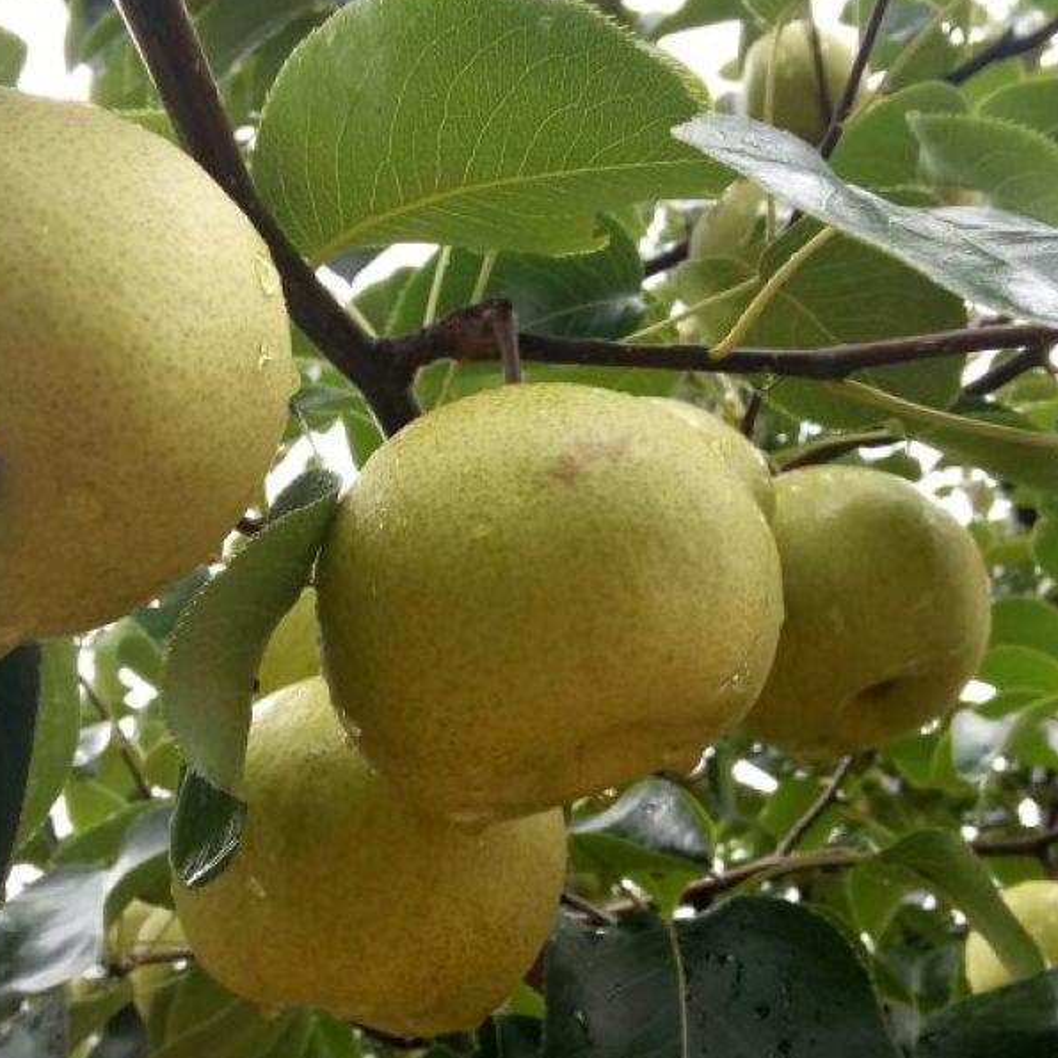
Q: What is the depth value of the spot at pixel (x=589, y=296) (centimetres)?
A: Roughly 55 cm.
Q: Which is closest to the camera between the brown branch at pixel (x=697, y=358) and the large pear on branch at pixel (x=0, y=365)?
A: The large pear on branch.
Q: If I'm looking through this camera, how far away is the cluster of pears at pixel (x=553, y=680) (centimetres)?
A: Roughly 39 cm.
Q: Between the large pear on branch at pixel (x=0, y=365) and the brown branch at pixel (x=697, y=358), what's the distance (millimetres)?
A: Roughly 142 mm.
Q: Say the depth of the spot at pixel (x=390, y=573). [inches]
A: Roughly 16 in.
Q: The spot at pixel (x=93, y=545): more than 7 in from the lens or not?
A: Yes.
